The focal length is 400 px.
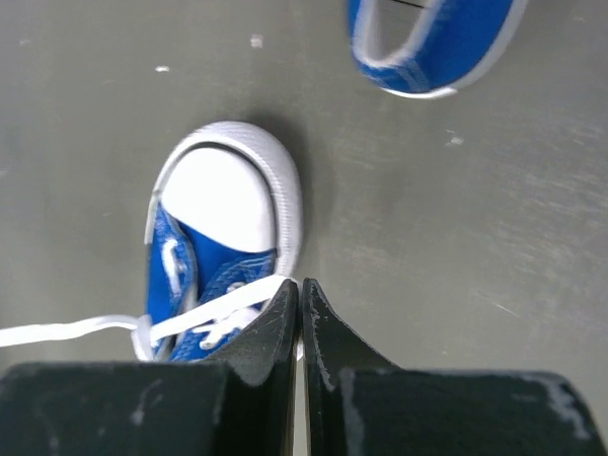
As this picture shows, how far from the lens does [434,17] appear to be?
0.11 meters

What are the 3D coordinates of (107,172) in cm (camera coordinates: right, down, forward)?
(-13.5, -3.8, 27.5)

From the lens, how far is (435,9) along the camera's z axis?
111mm

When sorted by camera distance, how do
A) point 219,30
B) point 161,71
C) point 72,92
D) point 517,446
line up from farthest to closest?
point 72,92 > point 161,71 > point 219,30 > point 517,446

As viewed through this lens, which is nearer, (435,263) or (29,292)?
(435,263)

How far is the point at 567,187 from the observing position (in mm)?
178

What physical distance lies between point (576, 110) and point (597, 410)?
161 mm

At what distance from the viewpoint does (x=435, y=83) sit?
0.15 metres

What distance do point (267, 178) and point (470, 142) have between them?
99 mm

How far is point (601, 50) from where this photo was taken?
158 mm

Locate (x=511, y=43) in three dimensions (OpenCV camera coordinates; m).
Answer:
(0.089, -0.079, 0.168)

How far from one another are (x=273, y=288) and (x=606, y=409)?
0.625 ft

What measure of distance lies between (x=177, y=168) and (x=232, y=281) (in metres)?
0.07

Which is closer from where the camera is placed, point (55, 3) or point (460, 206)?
point (460, 206)

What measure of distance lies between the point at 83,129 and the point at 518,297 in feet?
0.95

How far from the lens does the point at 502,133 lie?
0.593 ft

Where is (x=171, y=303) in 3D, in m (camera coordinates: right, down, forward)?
(-0.081, 0.046, 0.243)

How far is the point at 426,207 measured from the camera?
20.5 centimetres

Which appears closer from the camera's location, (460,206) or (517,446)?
(517,446)

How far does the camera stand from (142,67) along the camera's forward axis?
9.35 inches

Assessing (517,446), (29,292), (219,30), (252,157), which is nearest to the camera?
(517,446)

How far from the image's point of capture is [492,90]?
0.579 ft

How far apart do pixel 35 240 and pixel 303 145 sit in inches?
9.99
